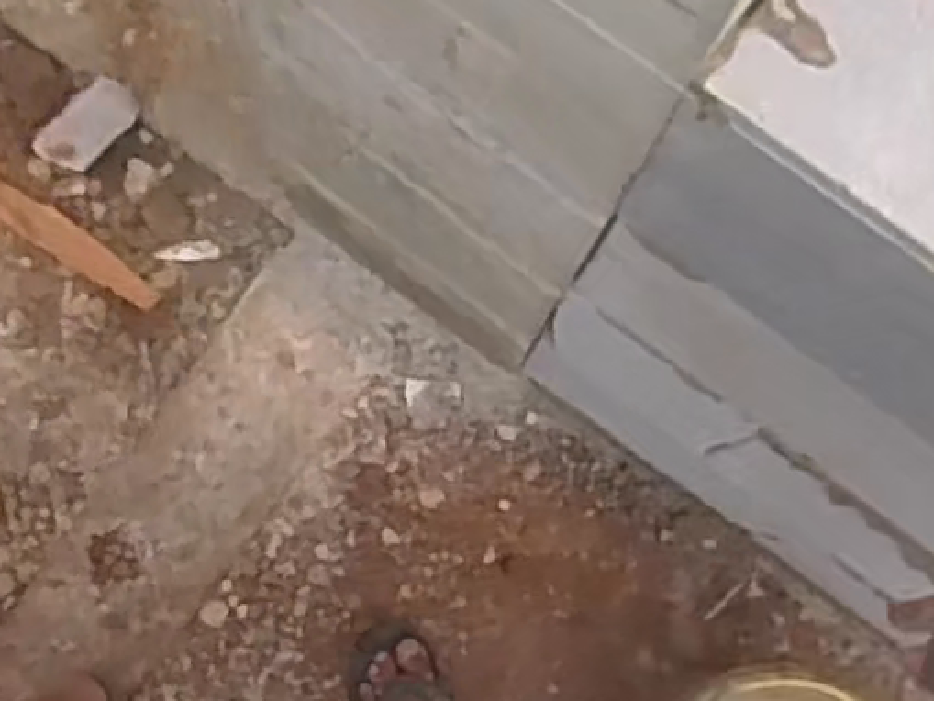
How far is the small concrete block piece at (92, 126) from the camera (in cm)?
134.4
